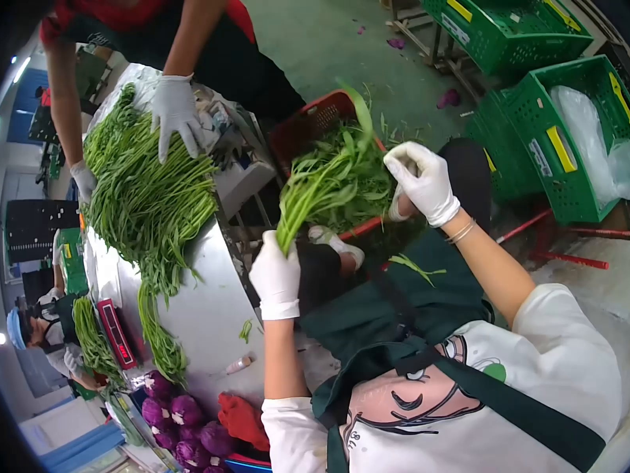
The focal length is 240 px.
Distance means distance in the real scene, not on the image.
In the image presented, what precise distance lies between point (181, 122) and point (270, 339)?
0.422 metres

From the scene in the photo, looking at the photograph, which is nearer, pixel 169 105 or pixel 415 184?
pixel 415 184

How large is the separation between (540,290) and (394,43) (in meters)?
1.527

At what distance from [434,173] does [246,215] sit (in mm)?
1049

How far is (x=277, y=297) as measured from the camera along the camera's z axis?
1.129 feet

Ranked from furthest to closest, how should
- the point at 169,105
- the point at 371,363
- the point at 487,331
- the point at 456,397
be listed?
the point at 169,105
the point at 371,363
the point at 487,331
the point at 456,397

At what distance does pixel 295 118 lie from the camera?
3.281 feet

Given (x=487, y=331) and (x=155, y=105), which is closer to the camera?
(x=487, y=331)

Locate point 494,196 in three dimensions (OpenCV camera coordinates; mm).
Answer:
(829, -192, 891)

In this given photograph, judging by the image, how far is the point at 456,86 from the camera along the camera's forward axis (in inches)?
37.50

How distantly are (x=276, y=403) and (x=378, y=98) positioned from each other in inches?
53.60

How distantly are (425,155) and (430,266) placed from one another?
0.888 feet

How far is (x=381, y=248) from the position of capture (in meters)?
1.156

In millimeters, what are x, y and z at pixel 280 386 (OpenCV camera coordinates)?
(-61, 241, 335)

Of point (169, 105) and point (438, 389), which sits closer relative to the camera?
point (438, 389)

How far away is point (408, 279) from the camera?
47.1 centimetres

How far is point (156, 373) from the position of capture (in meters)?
0.580

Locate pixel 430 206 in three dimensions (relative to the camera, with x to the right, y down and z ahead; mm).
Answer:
(154, -41, 295)

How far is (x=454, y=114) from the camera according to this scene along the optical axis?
995mm

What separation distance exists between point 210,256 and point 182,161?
21.8cm

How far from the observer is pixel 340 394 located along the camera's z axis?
0.844 ft

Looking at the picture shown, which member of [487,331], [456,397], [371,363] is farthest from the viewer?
[371,363]

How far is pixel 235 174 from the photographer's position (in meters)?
0.944
